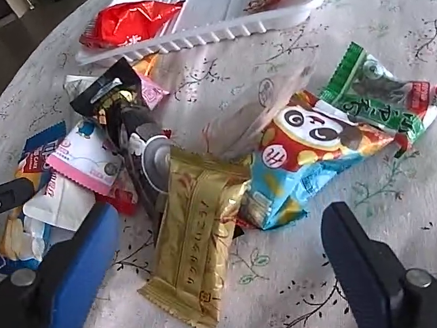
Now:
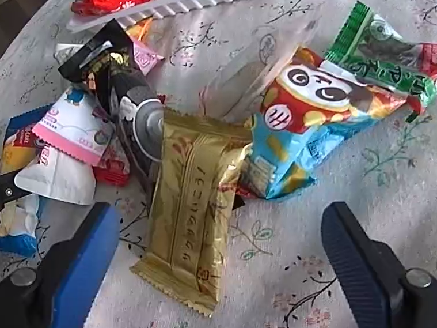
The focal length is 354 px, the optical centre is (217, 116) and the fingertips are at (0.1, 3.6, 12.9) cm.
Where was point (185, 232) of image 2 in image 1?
[189, 259]
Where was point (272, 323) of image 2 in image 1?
out of view
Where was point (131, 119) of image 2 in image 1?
[140, 154]
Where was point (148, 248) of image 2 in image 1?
[154, 273]
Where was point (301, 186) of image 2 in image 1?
[295, 218]
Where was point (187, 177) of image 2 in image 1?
[192, 209]
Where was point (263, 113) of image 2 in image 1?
[261, 152]
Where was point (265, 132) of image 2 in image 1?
[262, 170]
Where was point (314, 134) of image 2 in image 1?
[308, 170]
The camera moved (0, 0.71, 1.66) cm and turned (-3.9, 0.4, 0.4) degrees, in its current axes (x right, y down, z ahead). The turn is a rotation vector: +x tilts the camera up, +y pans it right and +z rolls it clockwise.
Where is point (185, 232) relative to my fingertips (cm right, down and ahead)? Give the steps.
In image 1: (189, 259)
Lens distortion: too large to triangulate
Depth by eye ≈ 15.3 cm
Right of the camera ≈ -1.4 cm
Down from the camera ≈ 5.2 cm
From the fingertips = (right, down, depth) − fingertips = (-1.4, 5.2, 15.3) − (0.1, 3.6, 12.9) = (-1.5, 1.6, 2.4) cm
Between the fingers? no
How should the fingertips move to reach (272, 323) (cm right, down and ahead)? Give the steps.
In image 1: out of view, so can't triangulate
Depth by eye ≈ 13.4 cm
Right of the camera ≈ 2.4 cm
Down from the camera ≈ 9.0 cm
From the fingertips = (right, down, depth) − fingertips = (2.4, 9.0, 13.4) − (0.1, 3.6, 12.9) = (2.3, 5.4, 0.5) cm
Between the fingers? no
